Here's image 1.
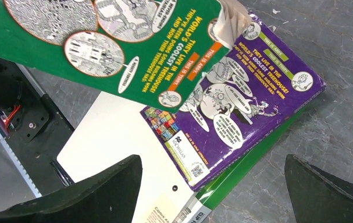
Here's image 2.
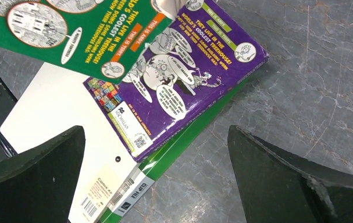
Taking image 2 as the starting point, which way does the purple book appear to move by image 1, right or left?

right

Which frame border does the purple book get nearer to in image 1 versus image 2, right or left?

right

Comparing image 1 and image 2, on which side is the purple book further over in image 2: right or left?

left

